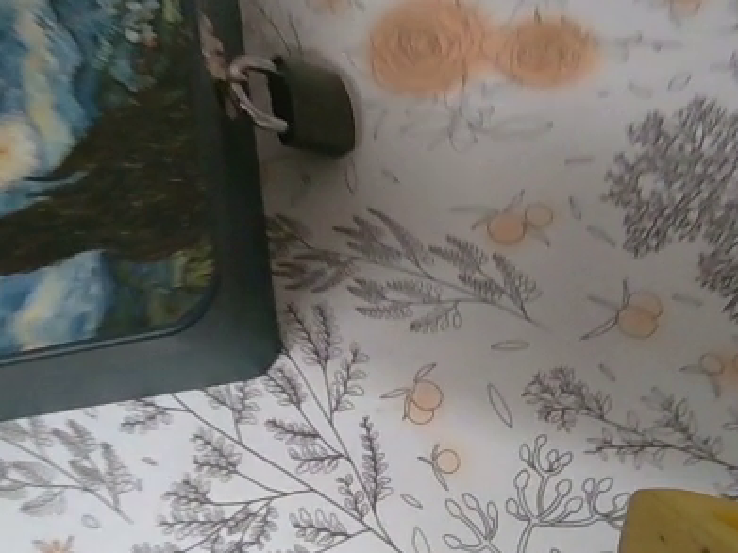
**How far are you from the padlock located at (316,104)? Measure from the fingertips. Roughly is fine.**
176mm.

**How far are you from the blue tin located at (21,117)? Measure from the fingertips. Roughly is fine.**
155mm.

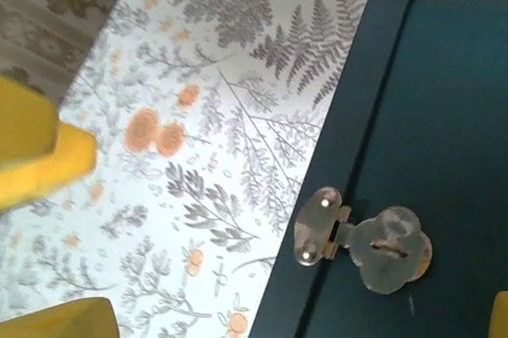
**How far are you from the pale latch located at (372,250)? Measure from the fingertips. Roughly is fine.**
37mm.

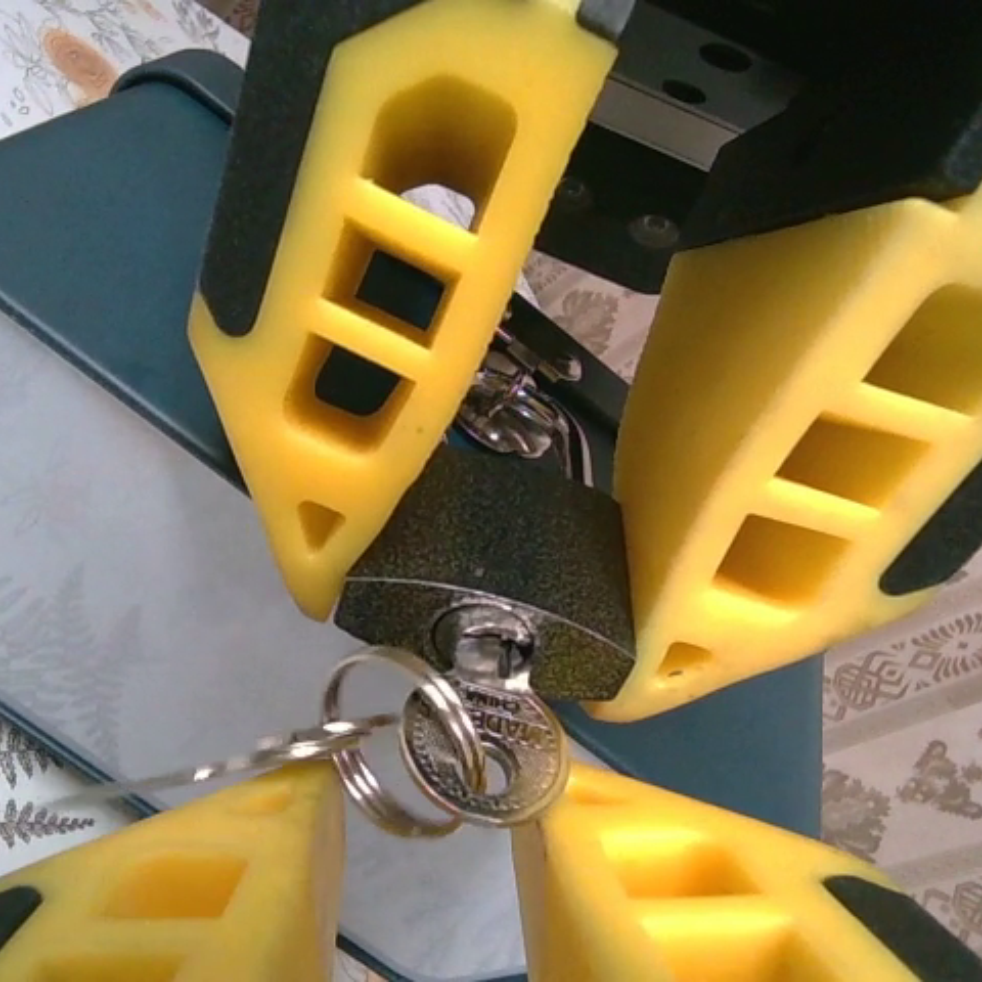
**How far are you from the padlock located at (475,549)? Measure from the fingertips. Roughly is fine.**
31mm.

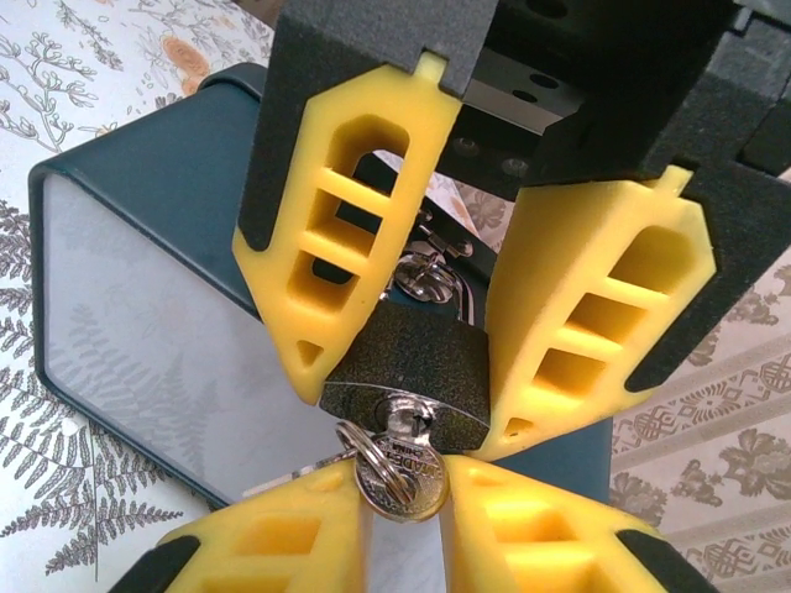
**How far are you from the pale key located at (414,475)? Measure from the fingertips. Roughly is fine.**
15mm.

